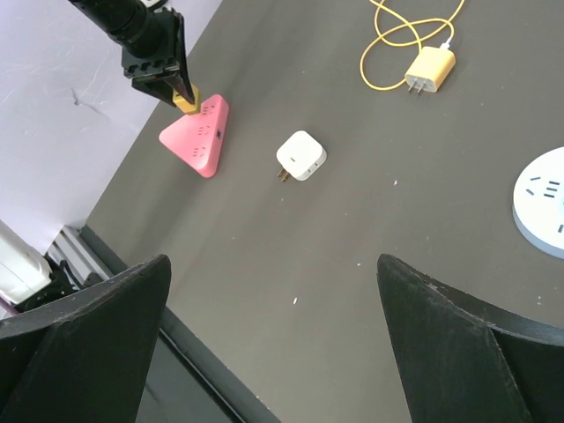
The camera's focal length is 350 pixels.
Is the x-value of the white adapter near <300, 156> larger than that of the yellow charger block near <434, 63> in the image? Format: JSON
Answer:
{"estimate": "no"}
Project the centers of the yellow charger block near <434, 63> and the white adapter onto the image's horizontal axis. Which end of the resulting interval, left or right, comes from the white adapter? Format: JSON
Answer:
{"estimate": "left"}
